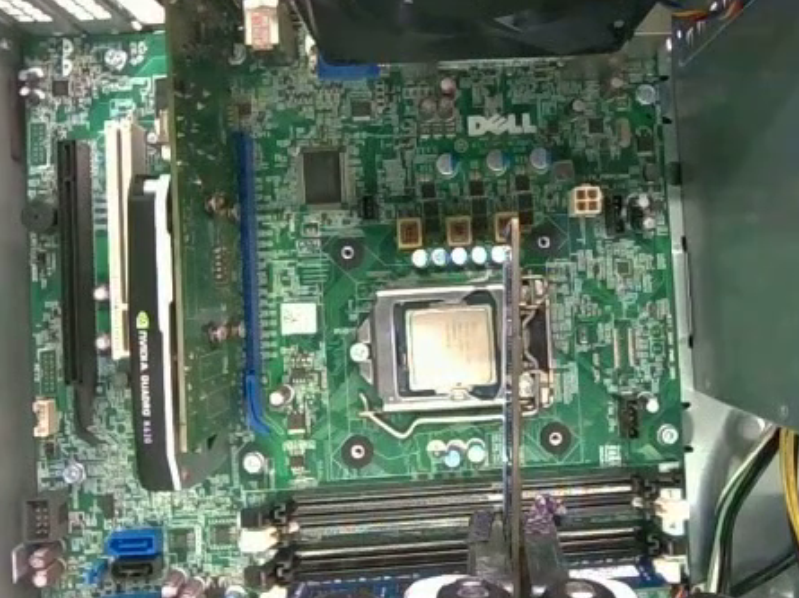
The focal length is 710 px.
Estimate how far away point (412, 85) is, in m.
0.28
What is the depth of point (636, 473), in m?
0.27
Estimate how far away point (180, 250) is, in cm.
19.9
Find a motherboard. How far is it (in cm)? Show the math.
Location: (277, 315)
Endpoints: (33, 328), (674, 328)
Size in pixels = 674 - 33 = 641 px
Physical size ≈ 24.3 cm
Depth = focal length * physical size / size in pixels = 710 * 24.3 / 641 = 26.9 cm
